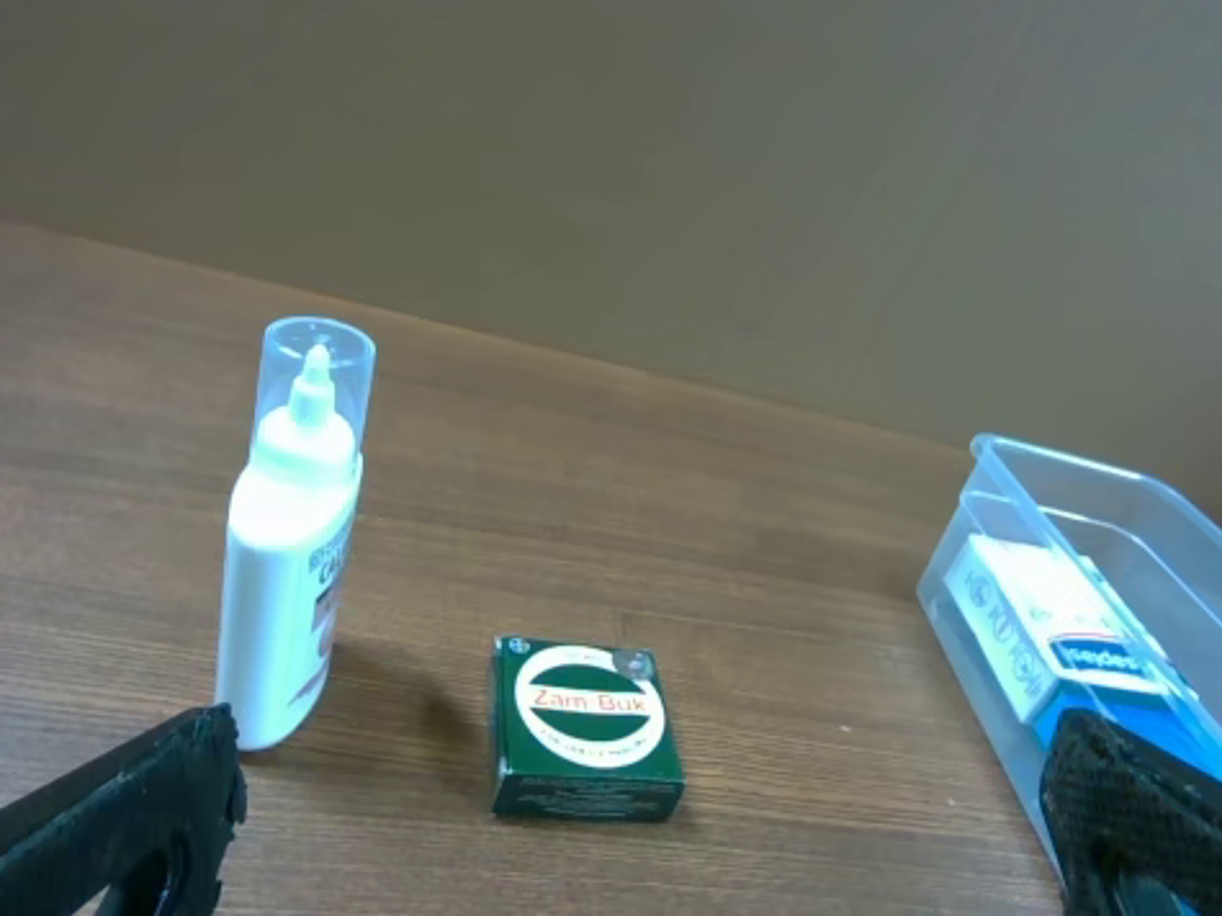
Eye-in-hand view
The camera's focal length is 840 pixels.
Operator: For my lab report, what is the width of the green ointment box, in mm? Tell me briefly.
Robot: About 63 mm.
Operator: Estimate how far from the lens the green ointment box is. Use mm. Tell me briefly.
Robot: Depth: 282 mm.
